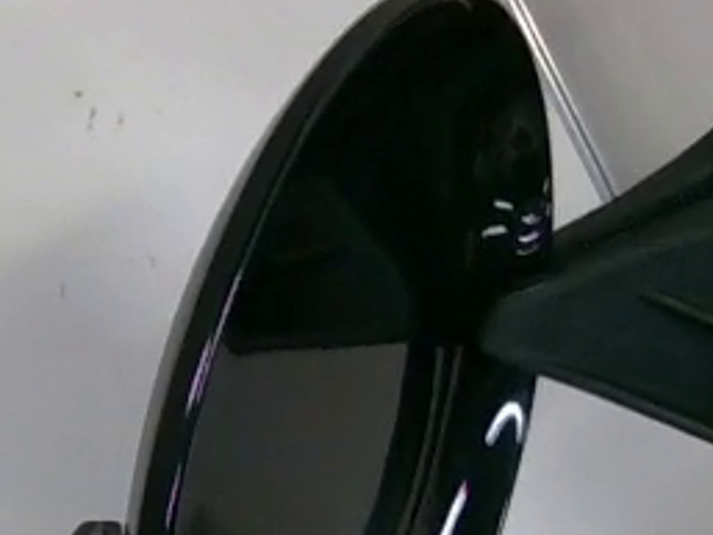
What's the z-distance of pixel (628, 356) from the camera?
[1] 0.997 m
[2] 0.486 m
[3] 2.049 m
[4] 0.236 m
4
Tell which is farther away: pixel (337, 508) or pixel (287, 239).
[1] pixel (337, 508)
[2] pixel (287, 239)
1
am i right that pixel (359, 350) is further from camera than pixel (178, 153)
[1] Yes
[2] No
2
